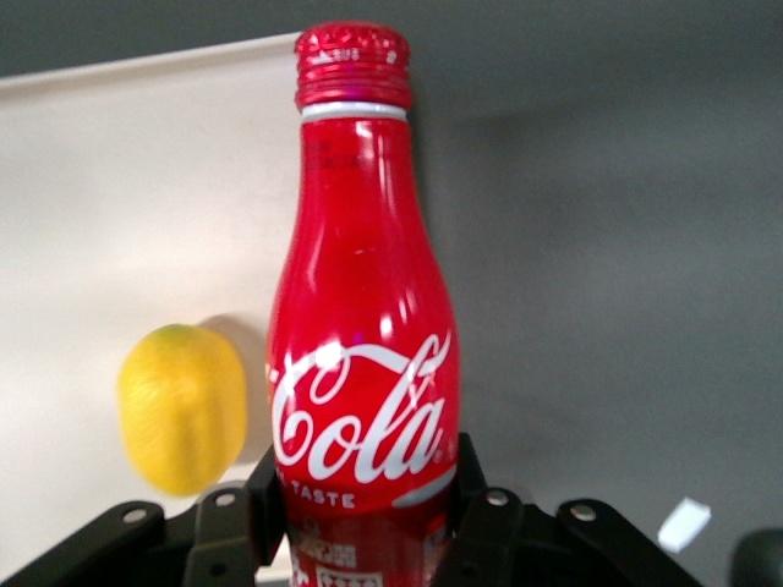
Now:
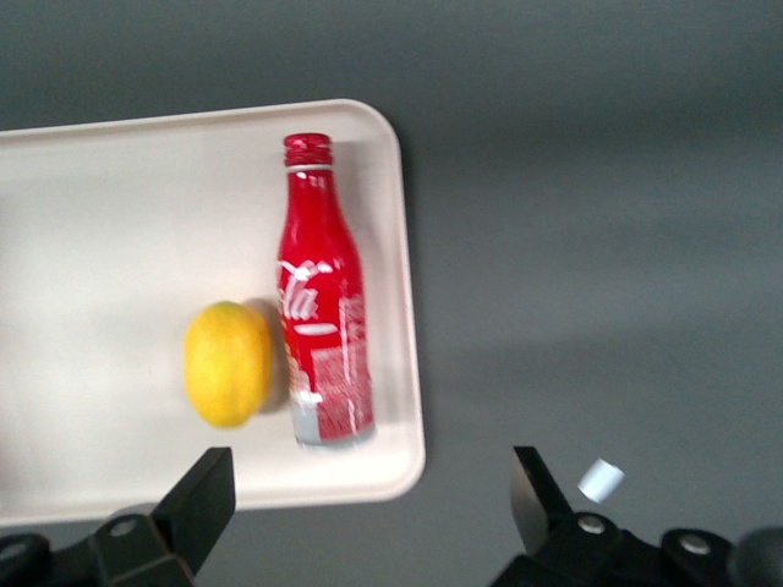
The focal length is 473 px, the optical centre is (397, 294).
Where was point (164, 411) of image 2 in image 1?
[112, 466]
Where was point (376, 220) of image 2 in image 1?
hidden
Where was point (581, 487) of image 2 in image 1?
[662, 535]
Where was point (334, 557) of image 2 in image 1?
out of view
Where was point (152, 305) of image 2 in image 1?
[82, 330]
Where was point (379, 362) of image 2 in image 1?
hidden
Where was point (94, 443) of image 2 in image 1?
[24, 511]
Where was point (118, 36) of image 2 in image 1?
out of view
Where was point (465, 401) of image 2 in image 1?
[505, 436]
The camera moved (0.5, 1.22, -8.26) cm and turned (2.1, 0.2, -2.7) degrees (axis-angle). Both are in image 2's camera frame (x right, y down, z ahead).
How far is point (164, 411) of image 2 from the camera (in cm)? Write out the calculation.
Match in image 1: (112, 466)
Lens distortion: small
Without the rotation = (112, 466) rotated by (-2.1, -0.2, 2.7) degrees = (97, 472)
Parallax in x = 97 - 164 = -67 px
Pixels from centre = 97 - 397 = -300 px
Depth = (focal length * move right - pixels from centre * move ahead) / parallax = (473 * 0.5 - (-300) * (-8.26)) / (-67) = (236.5 - 2478) / (-67) = -2241.5 / (-67) = 33.5 cm
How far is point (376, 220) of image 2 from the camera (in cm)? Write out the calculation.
Match in image 1: hidden, so can't triangulate
Estimated depth: about 31.0 cm
